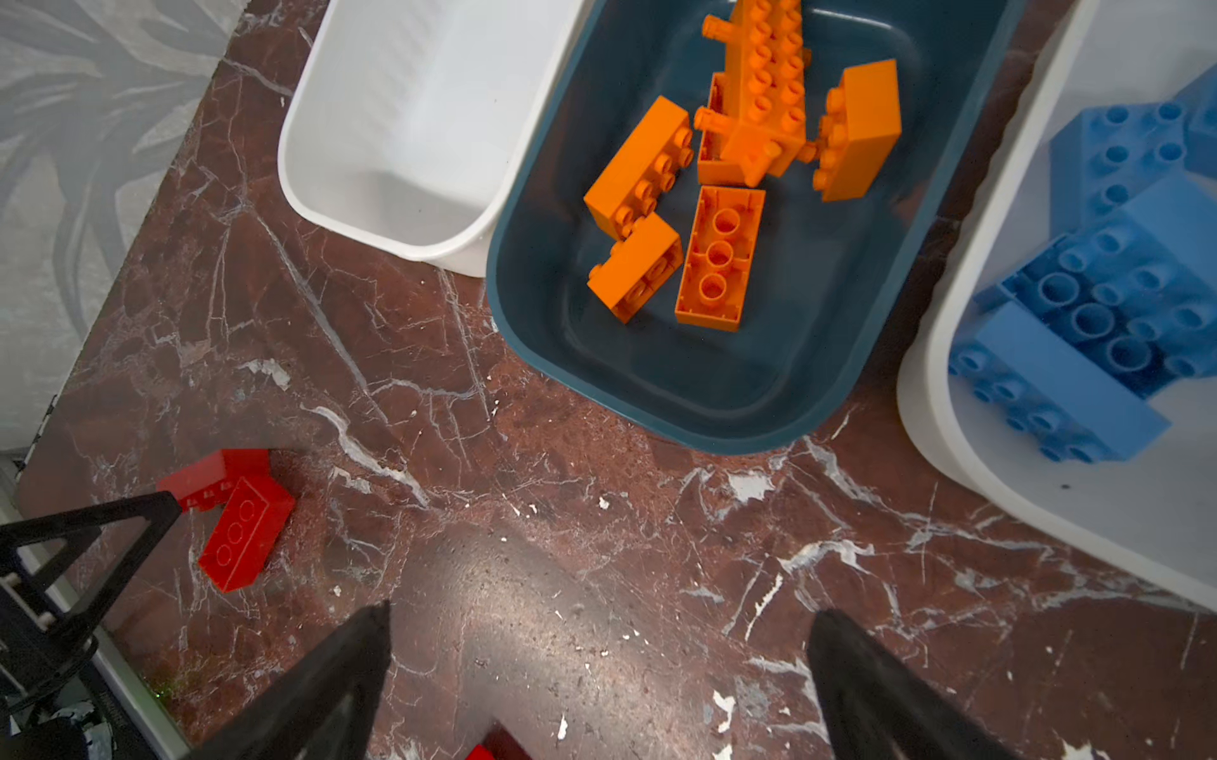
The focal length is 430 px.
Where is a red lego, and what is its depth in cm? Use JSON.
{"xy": [238, 547], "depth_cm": 28.1}
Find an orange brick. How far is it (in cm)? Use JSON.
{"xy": [712, 296], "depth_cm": 22.0}
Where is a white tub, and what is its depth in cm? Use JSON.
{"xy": [424, 88], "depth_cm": 31.0}
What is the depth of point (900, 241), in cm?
15.6
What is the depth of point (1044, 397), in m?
0.165
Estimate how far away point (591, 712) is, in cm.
22.9
